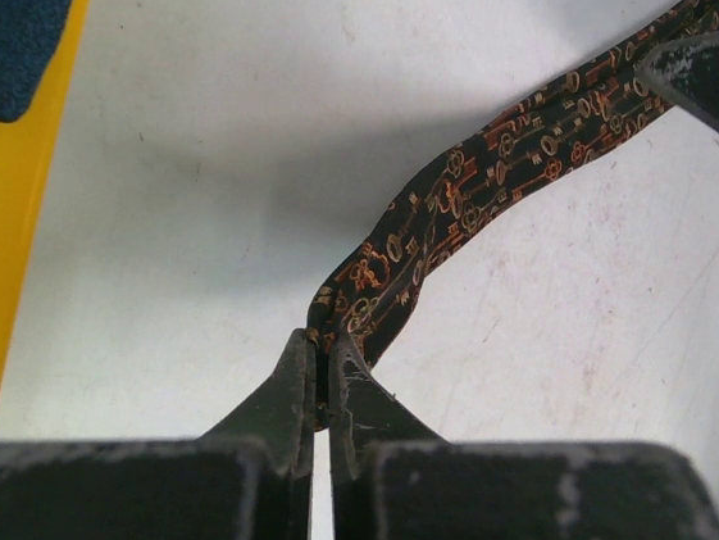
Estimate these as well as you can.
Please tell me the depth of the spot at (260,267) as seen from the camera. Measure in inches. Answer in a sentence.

The depth of the spot at (260,267) is 7.5 inches.

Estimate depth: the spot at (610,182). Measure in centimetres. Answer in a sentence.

In camera coordinates, the spot at (610,182) has a depth of 30.4 centimetres.

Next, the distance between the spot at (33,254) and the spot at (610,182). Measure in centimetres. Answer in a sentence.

The estimated distance from the spot at (610,182) to the spot at (33,254) is 27.8 centimetres.

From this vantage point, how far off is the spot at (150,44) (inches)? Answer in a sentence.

The estimated depth of the spot at (150,44) from the camera is 6.2 inches.

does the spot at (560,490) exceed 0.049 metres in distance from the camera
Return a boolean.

False

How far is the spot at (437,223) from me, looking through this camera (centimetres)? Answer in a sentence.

The spot at (437,223) sits 21.8 centimetres from the camera.

